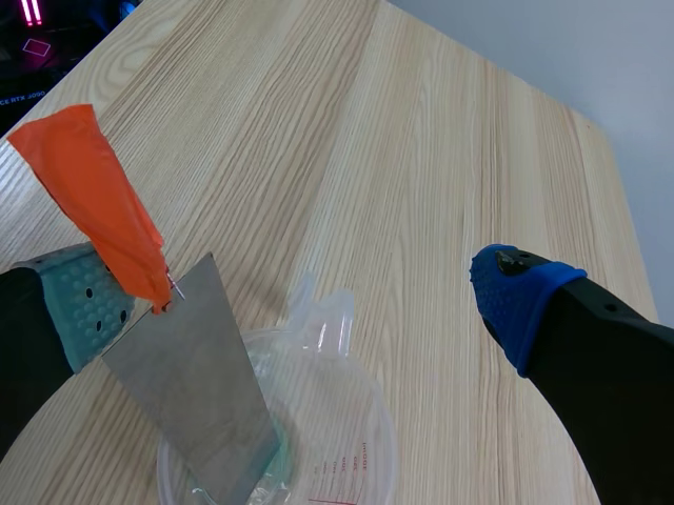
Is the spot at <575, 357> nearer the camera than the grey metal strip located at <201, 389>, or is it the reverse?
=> the spot at <575, 357>
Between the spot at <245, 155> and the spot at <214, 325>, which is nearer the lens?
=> the spot at <214, 325>
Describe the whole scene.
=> A pale wood-grain table fills most of the view, with two black gripper fingers reaching in from the sides, one with a teal tip and one with a blue tip. Near the left finger is a flat grey metal piece with an orange tag attached, held over a clear plastic container with red markings. Dark equipment with pink lights shows in the top left corner, and a plain pale surface is visible at the top right.
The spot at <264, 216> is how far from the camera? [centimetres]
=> 30.7 cm
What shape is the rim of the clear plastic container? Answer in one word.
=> Round
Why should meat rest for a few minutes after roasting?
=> Resting helps the meat hold on to its juices when it is cut.
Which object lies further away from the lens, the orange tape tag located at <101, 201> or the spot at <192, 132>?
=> the spot at <192, 132>
